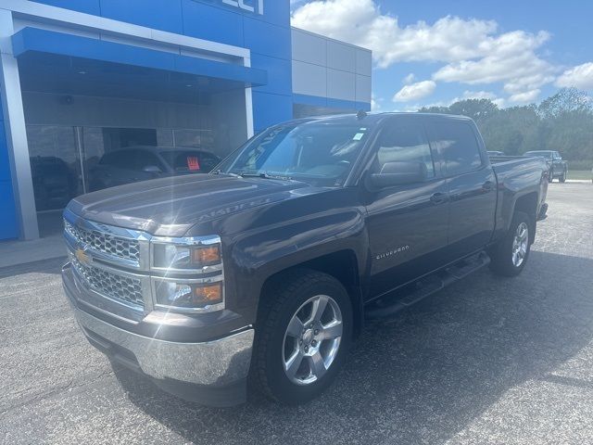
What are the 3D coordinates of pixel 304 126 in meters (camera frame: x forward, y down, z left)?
(4.23, -0.91, -0.07)

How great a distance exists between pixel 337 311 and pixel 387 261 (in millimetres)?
680

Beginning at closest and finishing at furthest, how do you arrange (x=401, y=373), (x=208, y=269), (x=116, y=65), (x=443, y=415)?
(x=208, y=269)
(x=443, y=415)
(x=401, y=373)
(x=116, y=65)

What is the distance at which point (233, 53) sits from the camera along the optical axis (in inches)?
484

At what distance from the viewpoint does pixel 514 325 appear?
4.20 m

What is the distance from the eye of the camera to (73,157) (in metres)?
13.9

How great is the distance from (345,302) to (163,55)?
325 inches

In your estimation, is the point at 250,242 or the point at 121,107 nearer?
the point at 250,242

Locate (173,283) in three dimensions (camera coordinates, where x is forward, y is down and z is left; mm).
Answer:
(2400, 327, 662)

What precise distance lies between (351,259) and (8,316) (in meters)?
3.78

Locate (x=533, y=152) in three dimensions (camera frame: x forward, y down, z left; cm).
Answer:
(2594, -408, -1379)

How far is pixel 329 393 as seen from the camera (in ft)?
10.2

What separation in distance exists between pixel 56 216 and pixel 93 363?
10193mm

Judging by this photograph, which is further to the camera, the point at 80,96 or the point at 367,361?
the point at 80,96

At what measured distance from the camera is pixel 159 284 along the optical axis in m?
2.43

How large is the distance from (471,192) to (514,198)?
1215mm

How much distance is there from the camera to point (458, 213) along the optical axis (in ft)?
14.2

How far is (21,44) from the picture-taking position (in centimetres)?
788

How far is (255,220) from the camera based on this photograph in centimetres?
261

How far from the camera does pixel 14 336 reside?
4145mm

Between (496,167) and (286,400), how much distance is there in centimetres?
383

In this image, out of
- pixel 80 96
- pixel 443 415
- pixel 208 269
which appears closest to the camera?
pixel 208 269
